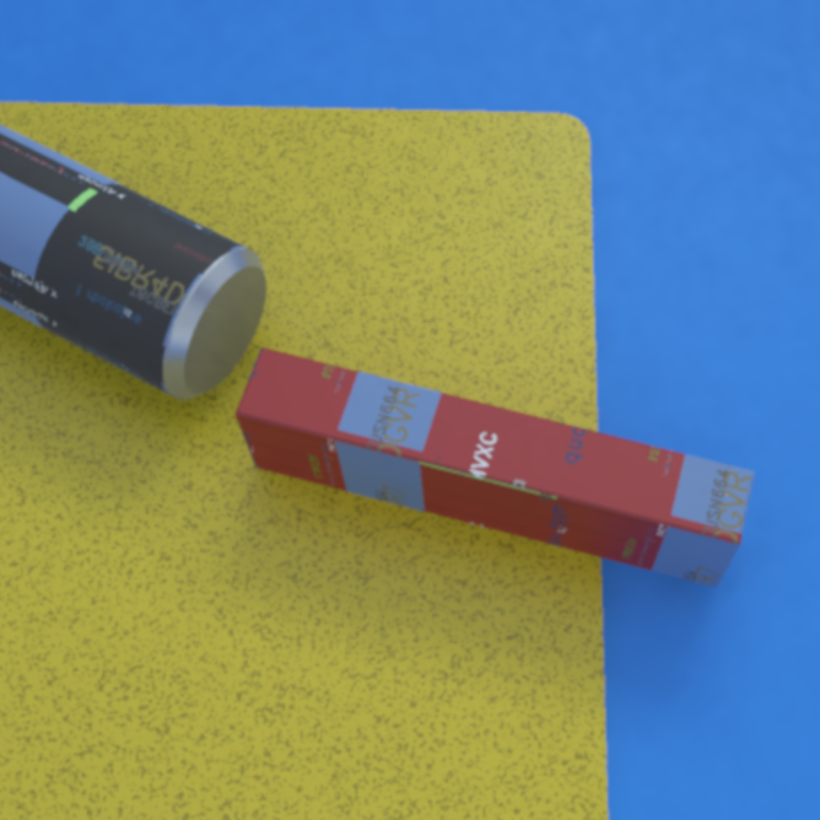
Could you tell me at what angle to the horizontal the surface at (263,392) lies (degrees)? approx. 0°
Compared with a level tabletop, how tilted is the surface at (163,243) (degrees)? approx. 14°
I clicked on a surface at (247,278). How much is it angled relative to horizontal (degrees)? approx. 90°
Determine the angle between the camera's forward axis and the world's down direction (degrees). approx. 25°
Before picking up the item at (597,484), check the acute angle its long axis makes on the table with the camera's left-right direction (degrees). approx. 17°
